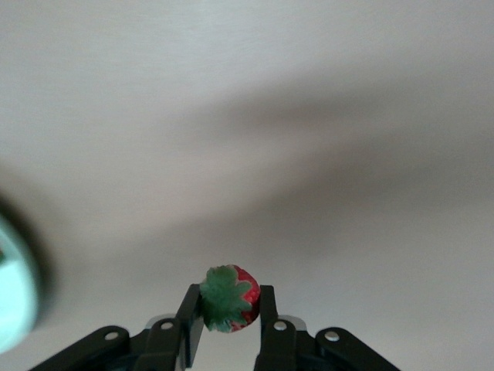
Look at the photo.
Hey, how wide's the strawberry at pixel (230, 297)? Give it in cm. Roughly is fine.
3cm or so.
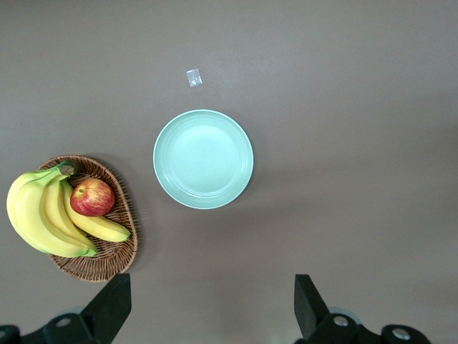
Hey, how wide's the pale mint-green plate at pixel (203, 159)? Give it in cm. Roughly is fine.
20cm or so.
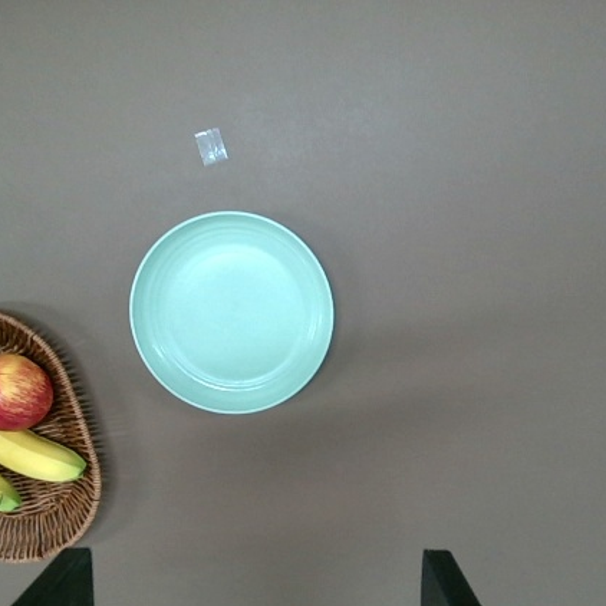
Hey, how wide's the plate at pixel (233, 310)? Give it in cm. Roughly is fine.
20cm or so.
